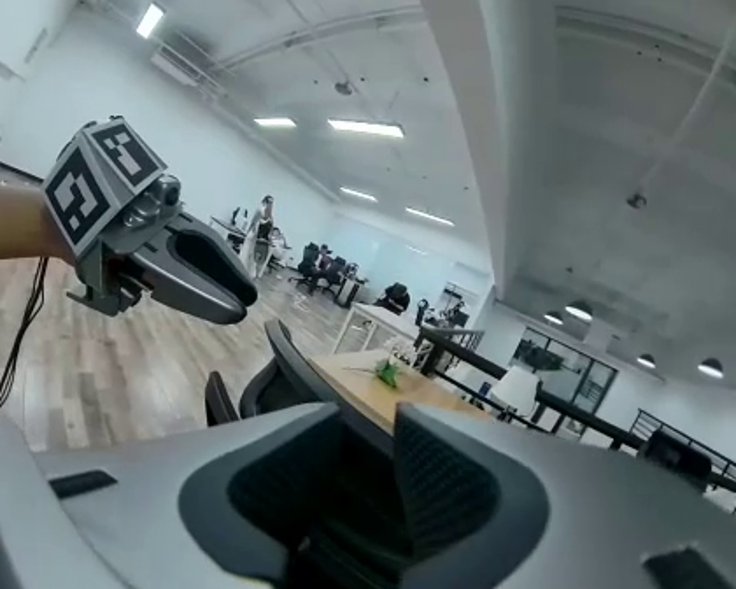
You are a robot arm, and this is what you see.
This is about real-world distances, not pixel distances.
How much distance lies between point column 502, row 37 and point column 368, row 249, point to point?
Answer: about 531 cm
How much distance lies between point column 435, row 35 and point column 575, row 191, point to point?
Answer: about 323 cm
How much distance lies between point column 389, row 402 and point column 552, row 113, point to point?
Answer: about 294 cm
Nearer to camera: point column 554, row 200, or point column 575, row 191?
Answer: point column 575, row 191
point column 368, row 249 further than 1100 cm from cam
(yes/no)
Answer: no
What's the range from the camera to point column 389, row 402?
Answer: about 112 cm
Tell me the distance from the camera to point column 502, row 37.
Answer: about 70 cm
